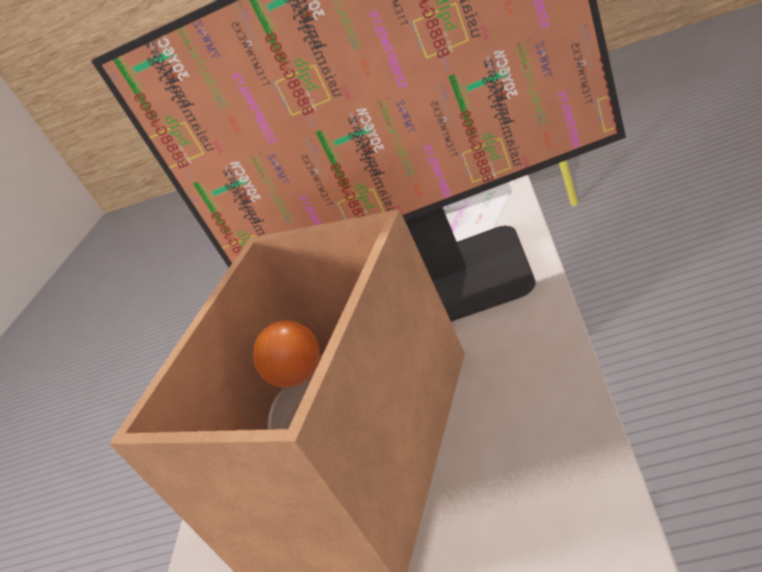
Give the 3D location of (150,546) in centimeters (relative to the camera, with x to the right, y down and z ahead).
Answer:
(-70.8, 80.2, 207.5)

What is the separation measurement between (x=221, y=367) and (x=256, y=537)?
17.9cm

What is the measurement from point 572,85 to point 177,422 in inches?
22.73

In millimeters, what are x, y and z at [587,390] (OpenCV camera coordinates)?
(219, 111, 715)

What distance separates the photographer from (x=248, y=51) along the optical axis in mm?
755

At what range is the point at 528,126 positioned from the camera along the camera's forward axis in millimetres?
819

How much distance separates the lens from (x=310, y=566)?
64.9cm

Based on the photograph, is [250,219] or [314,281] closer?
[314,281]

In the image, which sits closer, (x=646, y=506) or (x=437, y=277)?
(x=646, y=506)

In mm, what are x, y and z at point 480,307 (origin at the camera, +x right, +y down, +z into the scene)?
(129, 28, 875)

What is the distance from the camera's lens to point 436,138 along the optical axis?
0.824m

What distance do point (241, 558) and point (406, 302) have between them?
0.309 m

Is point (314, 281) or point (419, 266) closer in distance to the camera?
point (419, 266)

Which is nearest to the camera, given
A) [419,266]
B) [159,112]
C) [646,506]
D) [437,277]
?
[646,506]

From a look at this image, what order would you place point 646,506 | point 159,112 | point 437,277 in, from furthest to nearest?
point 437,277 → point 159,112 → point 646,506

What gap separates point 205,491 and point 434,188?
462mm

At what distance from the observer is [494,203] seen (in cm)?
107.1

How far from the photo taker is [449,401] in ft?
2.529

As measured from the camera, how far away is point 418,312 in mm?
726

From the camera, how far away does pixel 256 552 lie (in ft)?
2.174

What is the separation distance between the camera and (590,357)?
74.9 centimetres

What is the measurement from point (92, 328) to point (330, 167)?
2.944 metres

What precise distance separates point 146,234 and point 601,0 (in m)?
2.864
